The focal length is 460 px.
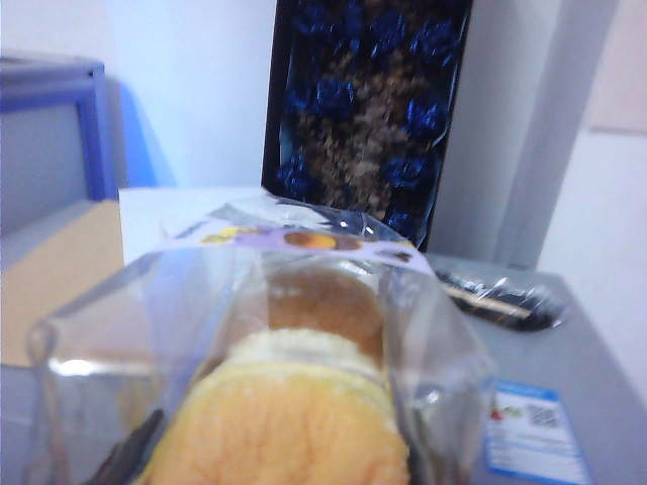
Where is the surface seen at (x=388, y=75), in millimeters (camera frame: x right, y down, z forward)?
(70, -196, 546)

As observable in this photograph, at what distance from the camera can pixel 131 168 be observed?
74.5cm

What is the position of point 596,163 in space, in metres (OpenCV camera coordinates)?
(0.257, -0.075, 0.444)

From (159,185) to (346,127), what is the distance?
14.03 inches

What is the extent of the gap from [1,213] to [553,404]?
0.591 meters

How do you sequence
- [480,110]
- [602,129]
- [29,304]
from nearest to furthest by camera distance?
[29,304] < [602,129] < [480,110]

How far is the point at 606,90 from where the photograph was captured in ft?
1.373

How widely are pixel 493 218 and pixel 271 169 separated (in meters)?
0.333

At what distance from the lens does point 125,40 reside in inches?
26.47

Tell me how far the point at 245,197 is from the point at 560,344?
1.049 feet

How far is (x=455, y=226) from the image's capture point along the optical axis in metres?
0.683

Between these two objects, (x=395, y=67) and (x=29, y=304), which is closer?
(x=29, y=304)

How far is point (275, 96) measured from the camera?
0.546 m

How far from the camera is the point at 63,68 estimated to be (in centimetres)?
58.1

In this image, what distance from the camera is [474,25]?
58.5 cm

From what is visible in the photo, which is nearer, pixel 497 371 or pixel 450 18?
pixel 497 371

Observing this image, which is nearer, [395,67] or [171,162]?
[395,67]

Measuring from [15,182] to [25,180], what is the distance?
0.014 m

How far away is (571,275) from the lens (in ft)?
1.604

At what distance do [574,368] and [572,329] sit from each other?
0.047 metres

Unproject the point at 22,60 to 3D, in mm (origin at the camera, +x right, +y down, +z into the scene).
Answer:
(-452, -267, 677)

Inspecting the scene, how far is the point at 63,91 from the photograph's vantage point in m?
0.589

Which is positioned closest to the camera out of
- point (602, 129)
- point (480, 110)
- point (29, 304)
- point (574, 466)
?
point (574, 466)
